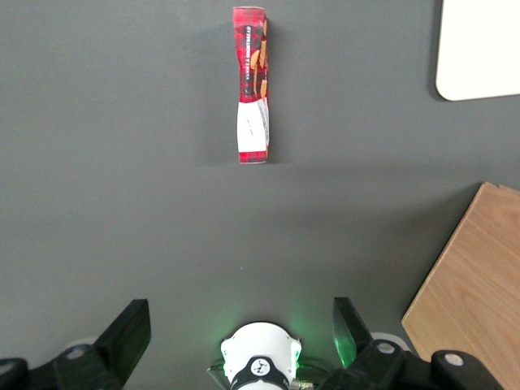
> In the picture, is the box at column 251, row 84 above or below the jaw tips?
Above
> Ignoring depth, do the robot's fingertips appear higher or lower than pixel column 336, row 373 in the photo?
Higher
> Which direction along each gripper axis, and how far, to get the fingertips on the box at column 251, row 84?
0.002 m left, 0.166 m up, 0.319 m forward
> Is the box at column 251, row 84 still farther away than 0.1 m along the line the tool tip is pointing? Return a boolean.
True
